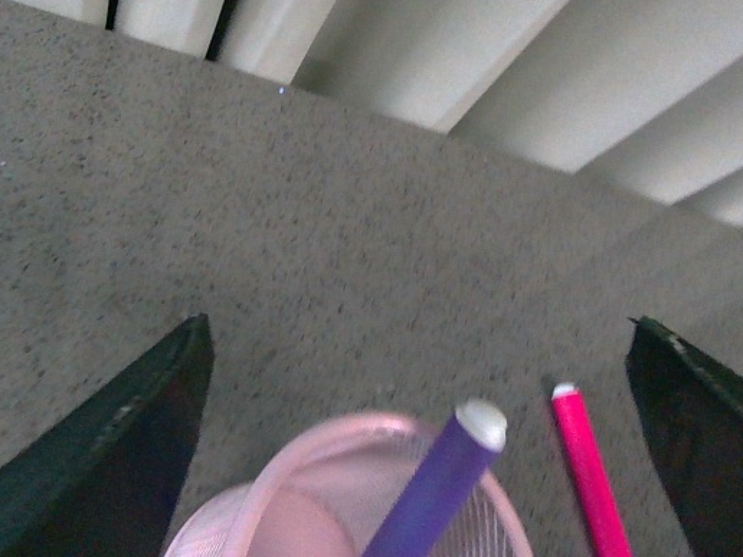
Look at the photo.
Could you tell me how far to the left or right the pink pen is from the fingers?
right: 11.2cm
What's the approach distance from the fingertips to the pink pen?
~10.2cm
